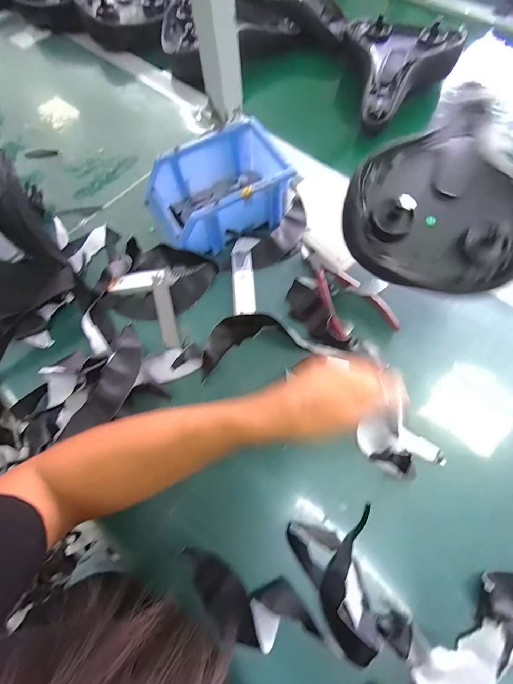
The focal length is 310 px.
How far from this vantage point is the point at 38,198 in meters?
0.477

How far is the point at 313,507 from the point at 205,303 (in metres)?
0.264

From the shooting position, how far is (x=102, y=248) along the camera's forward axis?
17.74 inches

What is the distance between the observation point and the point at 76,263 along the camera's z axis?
43.8 centimetres

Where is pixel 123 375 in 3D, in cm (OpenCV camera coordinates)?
(-14.9, 3.7, 35.0)

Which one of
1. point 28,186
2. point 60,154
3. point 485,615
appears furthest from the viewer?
point 60,154

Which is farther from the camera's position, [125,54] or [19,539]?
[125,54]

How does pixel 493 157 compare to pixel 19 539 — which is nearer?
pixel 19 539

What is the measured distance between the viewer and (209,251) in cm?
42.8

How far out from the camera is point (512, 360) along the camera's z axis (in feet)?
1.182

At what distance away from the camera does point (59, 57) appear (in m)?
0.790

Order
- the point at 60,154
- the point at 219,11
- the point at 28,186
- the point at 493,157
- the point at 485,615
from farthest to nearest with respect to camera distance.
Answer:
1. the point at 60,154
2. the point at 28,186
3. the point at 219,11
4. the point at 493,157
5. the point at 485,615

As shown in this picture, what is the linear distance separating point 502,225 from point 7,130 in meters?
0.824

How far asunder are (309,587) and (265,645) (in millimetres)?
56

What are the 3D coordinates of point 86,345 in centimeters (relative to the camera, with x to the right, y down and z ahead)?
(-21.2, 0.4, 39.1)

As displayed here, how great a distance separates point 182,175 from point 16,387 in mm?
350

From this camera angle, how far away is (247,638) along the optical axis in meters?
0.267

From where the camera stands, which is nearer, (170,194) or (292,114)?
(170,194)

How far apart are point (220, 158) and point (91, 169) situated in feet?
0.789

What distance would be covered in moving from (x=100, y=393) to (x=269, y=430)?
0.673ft

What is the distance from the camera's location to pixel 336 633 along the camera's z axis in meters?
0.266

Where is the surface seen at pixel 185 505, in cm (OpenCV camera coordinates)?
(-7.3, 16.7, 32.2)

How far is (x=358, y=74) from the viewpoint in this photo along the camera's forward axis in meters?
0.585
